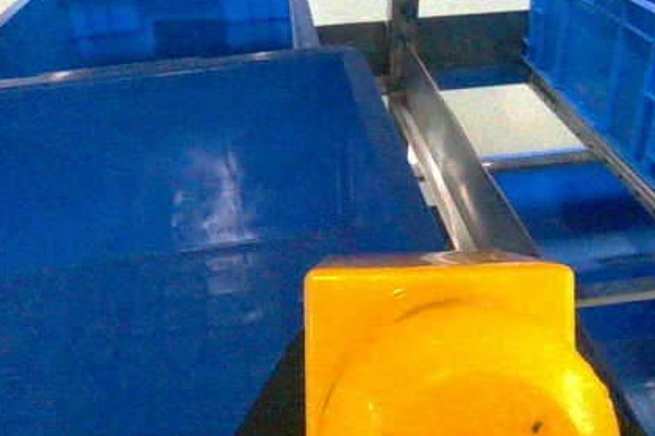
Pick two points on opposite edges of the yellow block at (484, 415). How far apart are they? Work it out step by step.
True span: about 3.2 cm
Opposite edges: (305, 415), (616, 415)
Span in pixels = 616 - 305 = 311 px
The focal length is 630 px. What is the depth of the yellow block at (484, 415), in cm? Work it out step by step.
Distance = focal length * true span / span in pixels = 630 * 3.2 / 311 = 6.5 cm
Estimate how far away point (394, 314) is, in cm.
7.1
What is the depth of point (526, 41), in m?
0.932
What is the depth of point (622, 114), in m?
0.680
